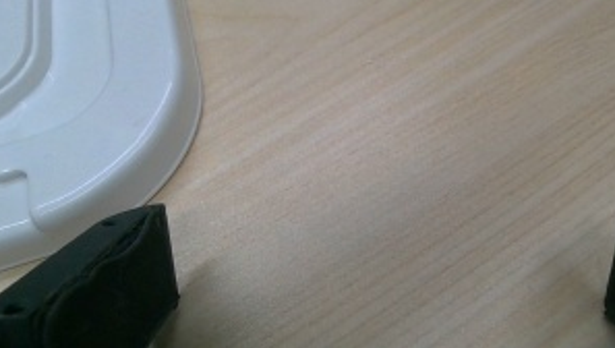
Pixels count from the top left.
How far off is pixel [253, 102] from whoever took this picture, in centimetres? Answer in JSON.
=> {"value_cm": 12.5}
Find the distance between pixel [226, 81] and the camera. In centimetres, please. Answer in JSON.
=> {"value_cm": 12.9}
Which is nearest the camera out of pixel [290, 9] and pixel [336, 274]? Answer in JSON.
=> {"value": "pixel [336, 274]"}
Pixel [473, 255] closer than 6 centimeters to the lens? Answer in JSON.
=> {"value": false}
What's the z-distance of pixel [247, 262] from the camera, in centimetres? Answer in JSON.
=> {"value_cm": 10.3}
